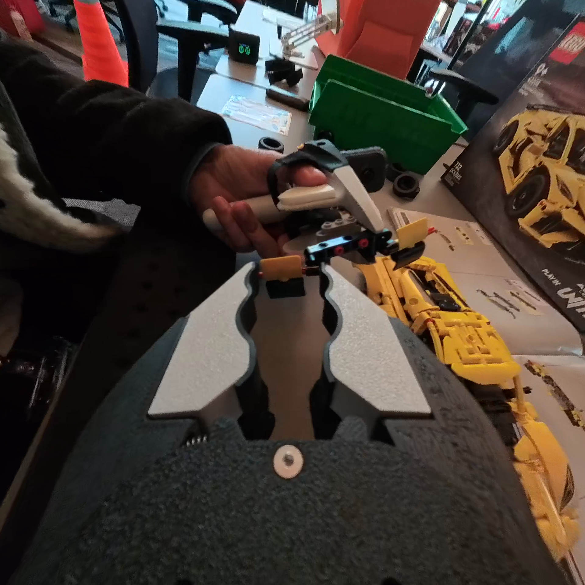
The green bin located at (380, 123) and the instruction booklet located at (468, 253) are 29.3 centimetres apart.
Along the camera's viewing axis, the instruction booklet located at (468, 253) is 39.8 centimetres out.
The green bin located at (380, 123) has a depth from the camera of 46.7 centimetres.
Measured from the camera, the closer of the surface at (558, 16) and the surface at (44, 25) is the surface at (558, 16).
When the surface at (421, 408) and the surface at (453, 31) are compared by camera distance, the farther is the surface at (453, 31).
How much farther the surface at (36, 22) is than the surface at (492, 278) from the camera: 157.0 centimetres.
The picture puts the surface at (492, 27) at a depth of 230.5 centimetres.
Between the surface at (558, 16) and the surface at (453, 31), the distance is 238.0 centimetres.
